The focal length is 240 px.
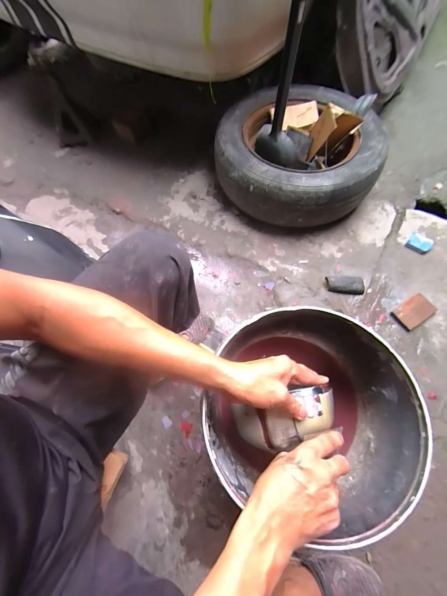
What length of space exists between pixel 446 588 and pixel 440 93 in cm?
183.3

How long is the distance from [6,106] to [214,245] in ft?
4.482

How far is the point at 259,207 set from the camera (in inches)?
32.37

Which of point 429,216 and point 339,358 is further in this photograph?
point 429,216

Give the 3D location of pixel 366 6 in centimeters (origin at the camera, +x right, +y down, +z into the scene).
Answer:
(49.0, -100.3, 81.5)

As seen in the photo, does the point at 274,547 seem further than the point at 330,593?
No

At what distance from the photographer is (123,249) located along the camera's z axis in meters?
0.324

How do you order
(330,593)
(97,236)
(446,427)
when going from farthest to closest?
(97,236) → (446,427) → (330,593)

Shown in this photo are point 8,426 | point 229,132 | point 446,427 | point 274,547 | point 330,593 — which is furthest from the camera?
point 229,132

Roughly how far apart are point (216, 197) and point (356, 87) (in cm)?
74.5

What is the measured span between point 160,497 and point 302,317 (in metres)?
0.596

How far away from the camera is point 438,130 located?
1091mm

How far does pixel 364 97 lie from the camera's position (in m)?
0.857

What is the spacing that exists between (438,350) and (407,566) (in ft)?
1.721

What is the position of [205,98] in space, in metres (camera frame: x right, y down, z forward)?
(-0.064, -0.713, 0.848)

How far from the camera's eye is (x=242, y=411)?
36.4 centimetres

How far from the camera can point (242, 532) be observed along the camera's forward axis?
0.253m

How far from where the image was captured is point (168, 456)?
0.630 metres

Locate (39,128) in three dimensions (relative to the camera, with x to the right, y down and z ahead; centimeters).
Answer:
(-86.3, -79.5, 111.4)

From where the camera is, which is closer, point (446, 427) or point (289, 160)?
point (446, 427)

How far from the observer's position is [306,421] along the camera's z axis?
339 mm

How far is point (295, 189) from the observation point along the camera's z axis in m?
0.707

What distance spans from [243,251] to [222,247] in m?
0.077
